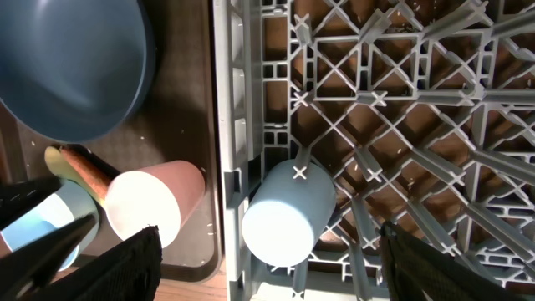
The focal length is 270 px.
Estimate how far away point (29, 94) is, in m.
0.314
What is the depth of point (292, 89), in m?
0.274
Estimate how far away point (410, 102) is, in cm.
25.4
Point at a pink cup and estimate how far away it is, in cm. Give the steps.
Location: (155, 195)
Endpoints: (148, 167), (166, 246)
Span in pixels = sqrt((166 - 148)^2 + (246 - 167)^2) = 81 px
Real span ≈ 7.3 cm
Distance from the camera = focal length * real span / span in pixels = 270 * 7.3 / 81 = 24.3 cm
